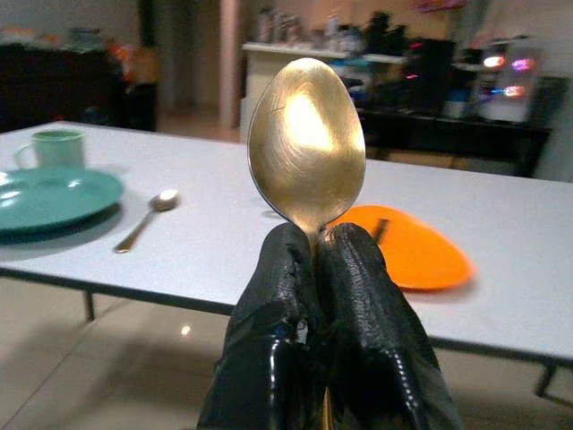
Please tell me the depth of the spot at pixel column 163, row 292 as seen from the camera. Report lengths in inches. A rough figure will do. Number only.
15
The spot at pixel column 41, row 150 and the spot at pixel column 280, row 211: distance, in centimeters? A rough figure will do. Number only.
63
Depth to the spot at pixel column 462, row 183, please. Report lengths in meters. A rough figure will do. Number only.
0.86
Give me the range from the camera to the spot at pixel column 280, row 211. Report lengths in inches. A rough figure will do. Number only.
4
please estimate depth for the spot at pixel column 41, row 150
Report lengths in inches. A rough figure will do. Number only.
23
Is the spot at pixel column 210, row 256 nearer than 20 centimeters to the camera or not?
nope
